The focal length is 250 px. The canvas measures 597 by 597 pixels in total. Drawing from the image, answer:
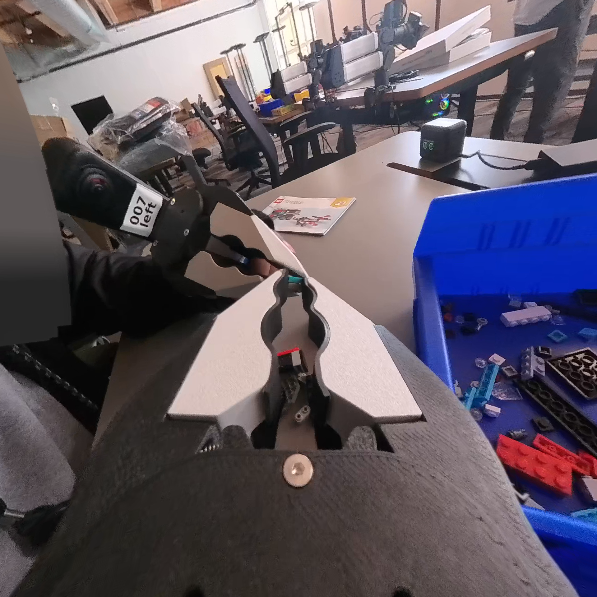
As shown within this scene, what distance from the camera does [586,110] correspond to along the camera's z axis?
39.75 inches

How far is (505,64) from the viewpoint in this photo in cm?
107.9

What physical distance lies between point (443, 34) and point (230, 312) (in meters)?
1.845

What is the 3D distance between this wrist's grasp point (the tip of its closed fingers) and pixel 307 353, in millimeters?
129

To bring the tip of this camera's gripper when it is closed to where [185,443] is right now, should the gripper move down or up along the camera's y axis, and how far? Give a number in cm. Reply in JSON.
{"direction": "down", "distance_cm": 4.8}

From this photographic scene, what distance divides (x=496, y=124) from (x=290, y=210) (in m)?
2.140

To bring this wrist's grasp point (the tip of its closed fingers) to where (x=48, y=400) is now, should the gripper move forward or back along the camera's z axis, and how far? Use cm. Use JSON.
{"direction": "forward", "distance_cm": 11.5}

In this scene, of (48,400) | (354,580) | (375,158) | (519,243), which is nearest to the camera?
(354,580)

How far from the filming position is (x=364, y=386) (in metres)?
0.072

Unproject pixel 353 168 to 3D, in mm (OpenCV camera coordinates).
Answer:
(131, -308, 596)

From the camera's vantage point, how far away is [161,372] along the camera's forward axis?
0.247 ft

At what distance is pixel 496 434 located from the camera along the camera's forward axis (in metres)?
0.167

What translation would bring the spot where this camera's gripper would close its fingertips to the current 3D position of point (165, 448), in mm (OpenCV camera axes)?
(-29, 49, -96)

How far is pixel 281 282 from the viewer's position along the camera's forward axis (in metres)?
0.125

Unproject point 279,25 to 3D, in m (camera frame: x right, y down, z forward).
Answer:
(-0.387, -5.437, 4.991)

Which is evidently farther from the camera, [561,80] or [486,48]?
[561,80]

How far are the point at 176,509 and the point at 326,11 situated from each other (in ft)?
20.752

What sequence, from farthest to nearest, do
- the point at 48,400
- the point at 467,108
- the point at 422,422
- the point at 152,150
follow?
the point at 152,150 → the point at 467,108 → the point at 48,400 → the point at 422,422

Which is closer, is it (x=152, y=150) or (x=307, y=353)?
(x=307, y=353)

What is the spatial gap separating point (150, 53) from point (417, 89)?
641.3 cm

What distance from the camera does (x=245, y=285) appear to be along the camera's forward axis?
17.0cm

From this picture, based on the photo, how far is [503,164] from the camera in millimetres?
420

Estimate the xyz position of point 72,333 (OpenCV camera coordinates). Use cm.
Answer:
(-31.4, 4.8, 34.8)

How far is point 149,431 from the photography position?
6.0 centimetres

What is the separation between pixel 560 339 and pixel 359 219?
0.985 ft

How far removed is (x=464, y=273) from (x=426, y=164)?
370 millimetres

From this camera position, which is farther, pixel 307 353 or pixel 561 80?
pixel 561 80
